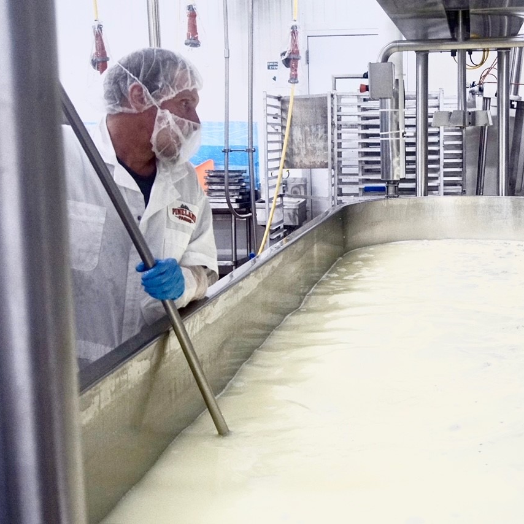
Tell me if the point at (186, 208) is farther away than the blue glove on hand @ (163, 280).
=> yep
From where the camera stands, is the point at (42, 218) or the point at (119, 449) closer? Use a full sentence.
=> In the comparison between the point at (42, 218) and the point at (119, 449), the closer to the camera is the point at (42, 218).
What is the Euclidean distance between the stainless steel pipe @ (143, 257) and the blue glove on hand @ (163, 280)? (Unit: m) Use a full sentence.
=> The blue glove on hand @ (163, 280) lies at a distance from the stainless steel pipe @ (143, 257) of about 0.11 m.
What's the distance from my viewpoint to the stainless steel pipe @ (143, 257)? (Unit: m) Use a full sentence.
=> The estimated depth of the stainless steel pipe @ (143, 257) from the camera is 3.07 m.
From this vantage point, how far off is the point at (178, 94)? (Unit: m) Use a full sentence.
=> The z-distance from the camera to the point at (178, 94) is 3.56 m.
